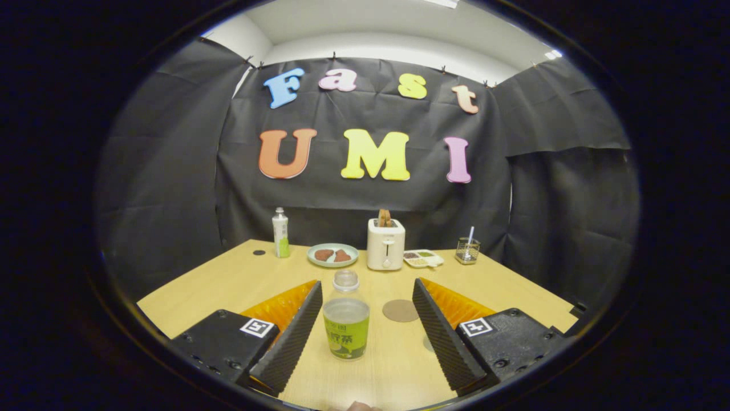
The coaster seen at (x=400, y=310) and the spot at (x=391, y=180) differ in depth, and the closer of them is the coaster seen at (x=400, y=310).
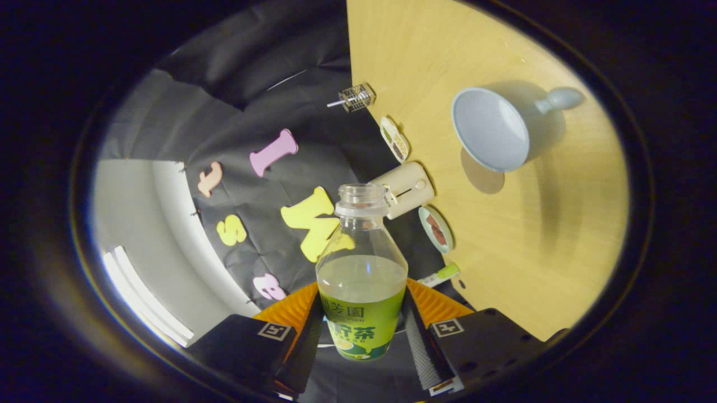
The spot at (x=406, y=115) and the green-capped marker seen at (x=440, y=275) differ in depth, and the closer of them is the spot at (x=406, y=115).
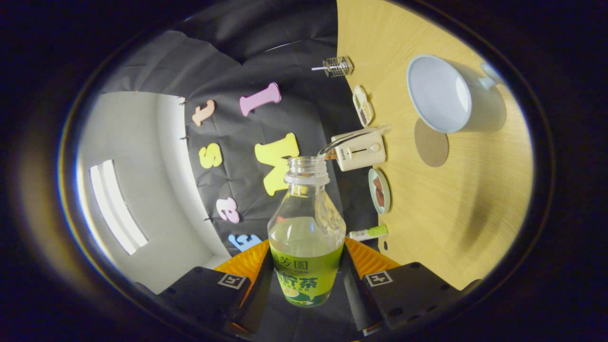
The spot at (x=275, y=135) and the bottle seen at (x=306, y=238) differ in depth, and the closer of them is the bottle seen at (x=306, y=238).
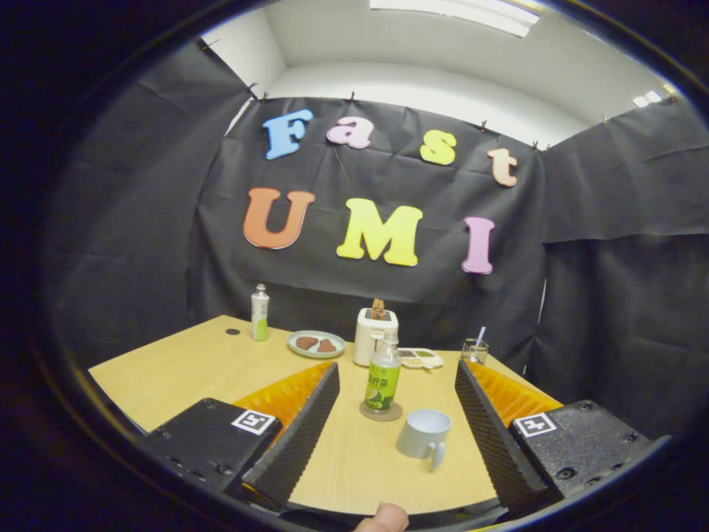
The spot at (x=438, y=355) and the spot at (x=492, y=290) differ in depth, and the closer of them is the spot at (x=438, y=355).
